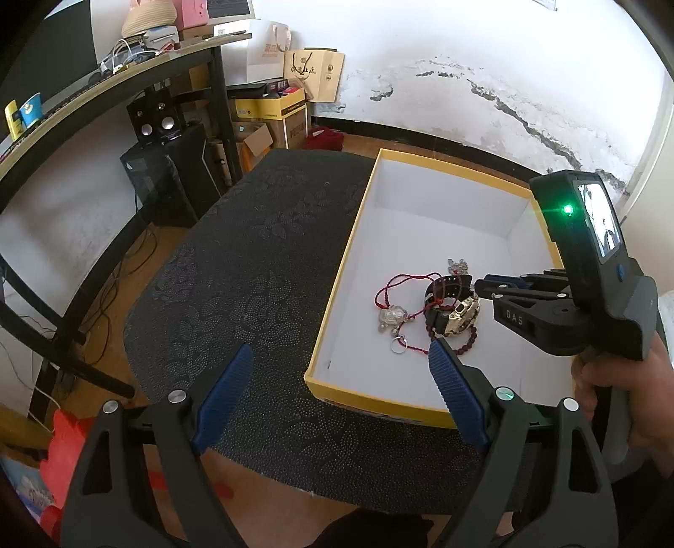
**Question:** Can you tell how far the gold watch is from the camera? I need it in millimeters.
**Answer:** ~246 mm

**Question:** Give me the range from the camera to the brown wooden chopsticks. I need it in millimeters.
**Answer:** not in this picture

